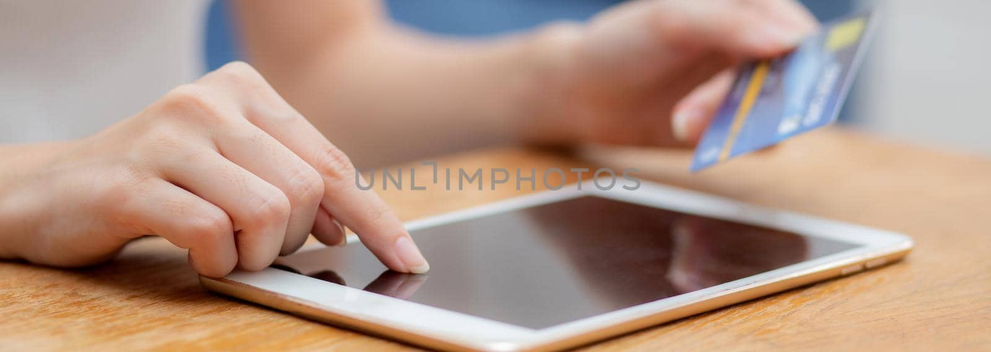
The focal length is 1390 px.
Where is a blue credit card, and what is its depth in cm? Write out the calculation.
Location: (786, 92)
Opposite edges: (691, 168), (875, 21)
Size in the image = √((875 − 691)² + (168 − 21)²) = 236 px
Physical size ≈ 9.0 cm
Depth = focal length × physical size / size in the image = 1390 × 9.0 / 236 = 53.0 cm
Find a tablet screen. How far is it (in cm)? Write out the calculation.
Location: (567, 260)
Opposite edges: (277, 268), (852, 244)
Size in the image = √((852 − 277)² + (268 − 244)²) = 576 px
Physical size ≈ 18.5 cm
Depth = focal length × physical size / size in the image = 1390 × 18.5 / 576 = 44.6 cm
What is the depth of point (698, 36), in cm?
62.0
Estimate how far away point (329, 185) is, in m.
0.435
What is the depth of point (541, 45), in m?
0.711
